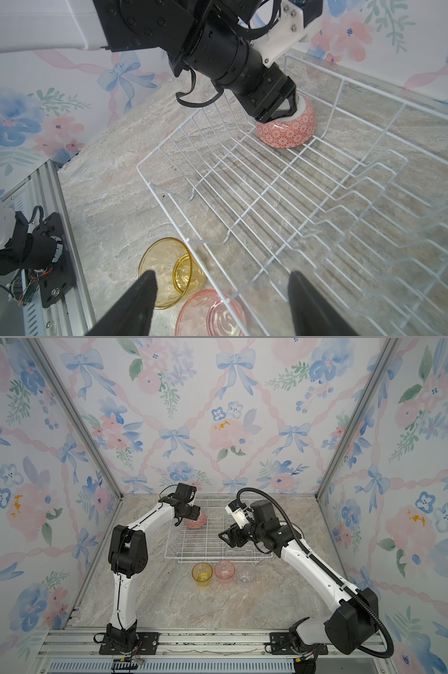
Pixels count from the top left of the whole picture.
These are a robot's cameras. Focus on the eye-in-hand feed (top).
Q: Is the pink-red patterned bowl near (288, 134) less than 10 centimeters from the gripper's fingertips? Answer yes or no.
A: No.
